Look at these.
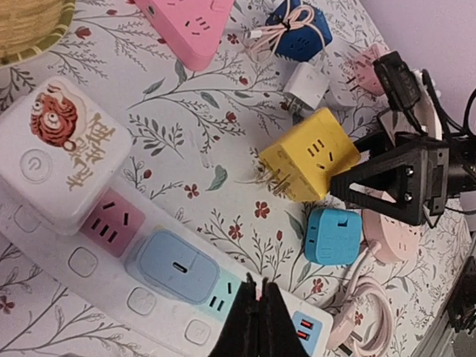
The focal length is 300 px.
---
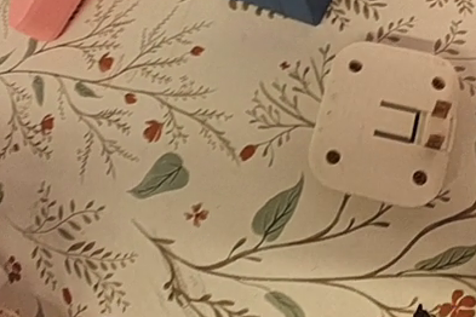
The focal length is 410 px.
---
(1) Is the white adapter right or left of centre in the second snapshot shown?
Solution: right
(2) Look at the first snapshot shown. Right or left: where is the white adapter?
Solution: left
